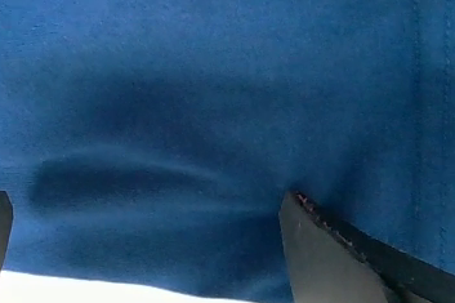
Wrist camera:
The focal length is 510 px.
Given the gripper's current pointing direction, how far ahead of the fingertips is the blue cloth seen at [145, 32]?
The blue cloth seen at [145, 32] is 0.018 meters ahead.
